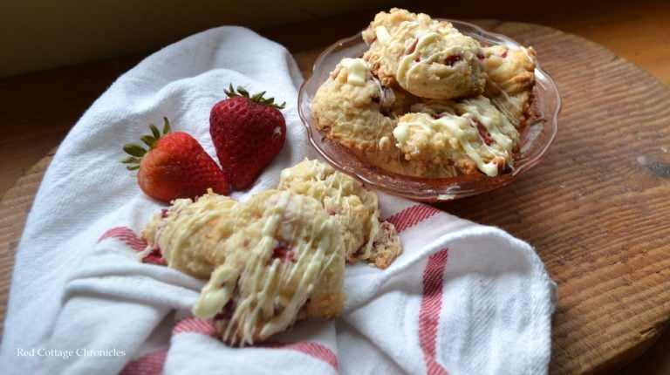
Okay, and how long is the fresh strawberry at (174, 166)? 5.2 centimeters
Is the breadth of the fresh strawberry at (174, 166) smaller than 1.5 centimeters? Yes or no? no
